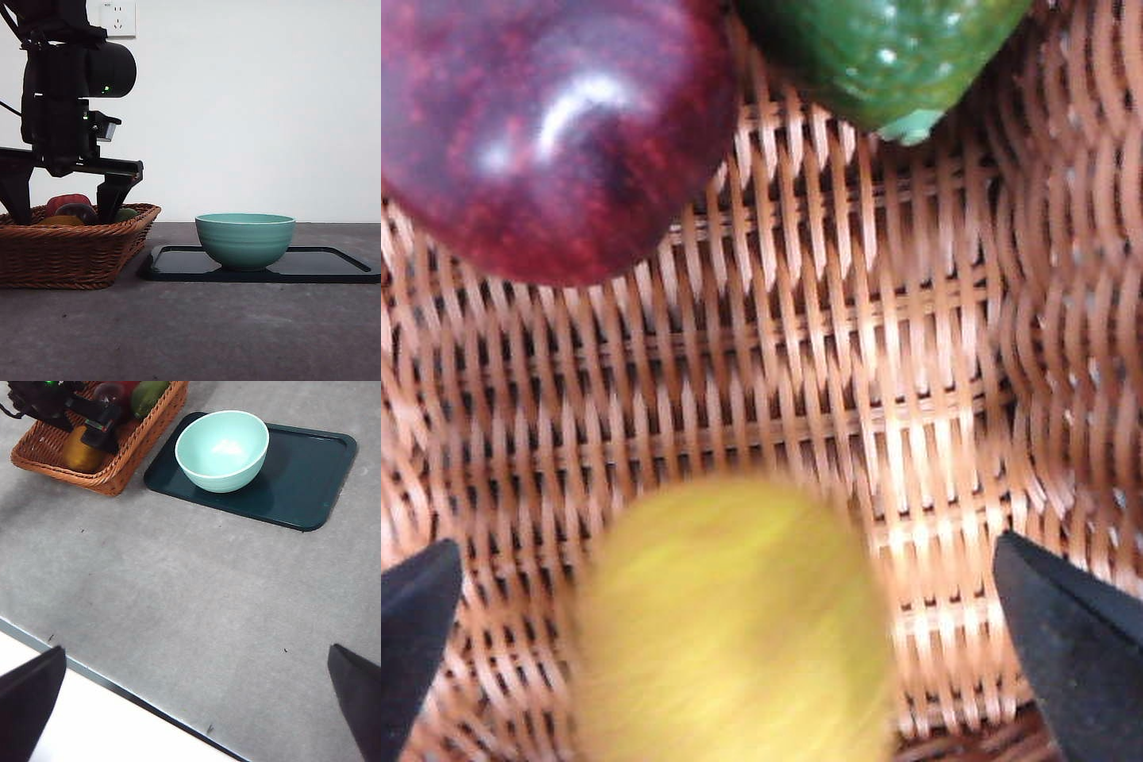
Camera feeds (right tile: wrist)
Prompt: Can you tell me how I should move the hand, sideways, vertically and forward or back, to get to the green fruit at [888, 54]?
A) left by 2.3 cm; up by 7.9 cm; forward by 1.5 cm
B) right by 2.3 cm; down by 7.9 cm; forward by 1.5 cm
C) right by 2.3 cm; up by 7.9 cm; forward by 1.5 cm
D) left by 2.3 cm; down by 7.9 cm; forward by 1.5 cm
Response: C

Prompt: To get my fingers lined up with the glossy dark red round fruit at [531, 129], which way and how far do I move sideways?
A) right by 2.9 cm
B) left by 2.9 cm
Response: B

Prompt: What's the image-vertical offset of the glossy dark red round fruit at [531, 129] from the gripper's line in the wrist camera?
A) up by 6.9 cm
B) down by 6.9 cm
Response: A

